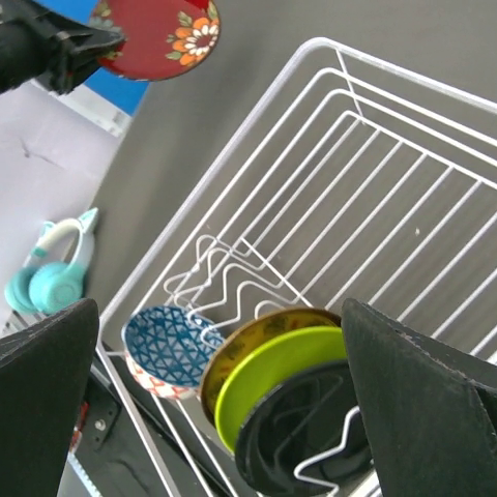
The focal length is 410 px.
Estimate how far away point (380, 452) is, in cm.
11.2
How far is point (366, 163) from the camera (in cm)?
45.5
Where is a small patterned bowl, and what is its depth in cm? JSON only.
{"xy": [157, 387], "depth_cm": 38.7}
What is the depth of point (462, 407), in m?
0.074
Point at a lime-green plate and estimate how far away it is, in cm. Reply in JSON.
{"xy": [295, 351], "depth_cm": 31.3}
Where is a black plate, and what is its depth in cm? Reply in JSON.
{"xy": [293, 425], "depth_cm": 30.8}
